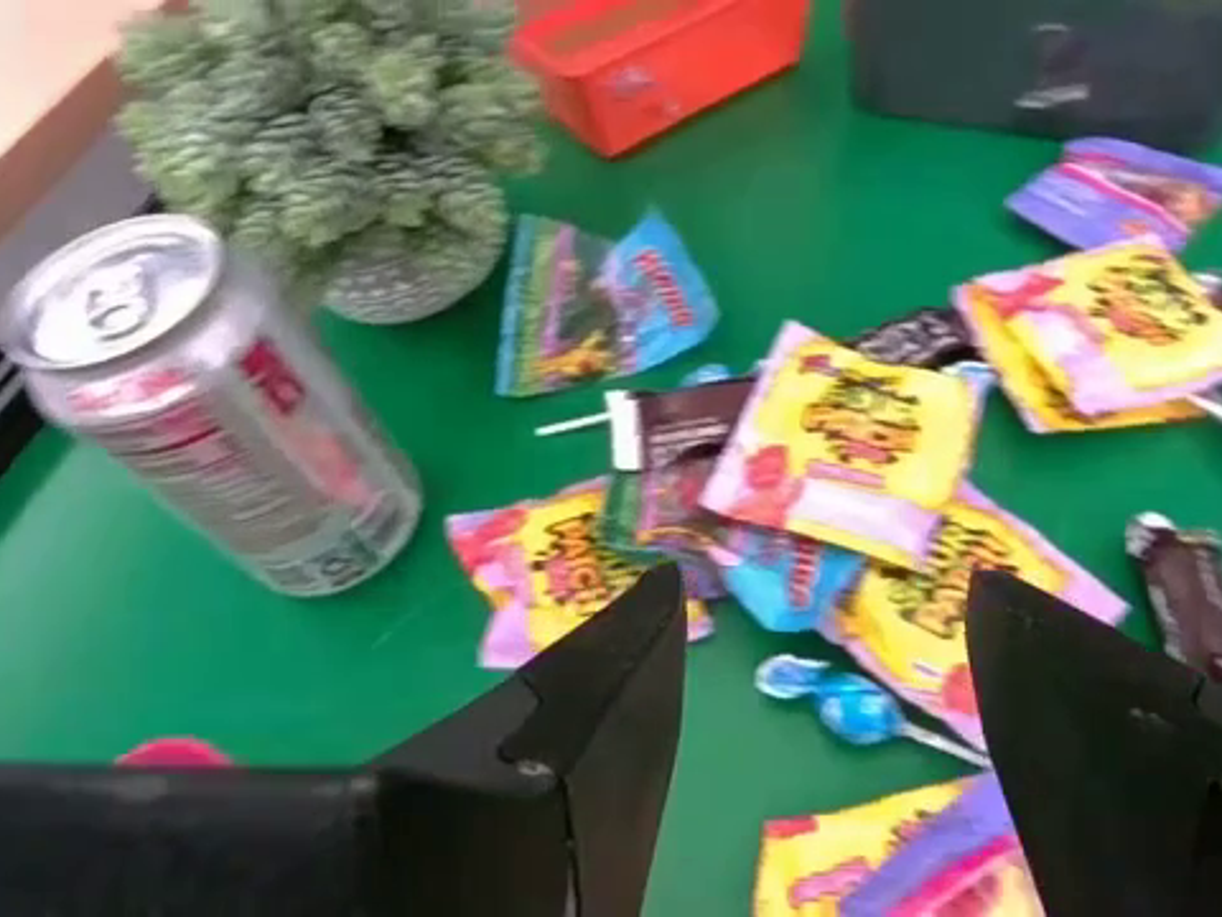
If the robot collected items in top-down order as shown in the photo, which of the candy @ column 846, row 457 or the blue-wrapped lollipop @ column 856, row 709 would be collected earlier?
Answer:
the candy
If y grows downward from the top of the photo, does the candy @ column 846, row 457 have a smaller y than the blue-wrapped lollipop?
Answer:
yes
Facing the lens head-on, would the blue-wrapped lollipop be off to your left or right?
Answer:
left
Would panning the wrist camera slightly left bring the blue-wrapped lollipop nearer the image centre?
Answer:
no
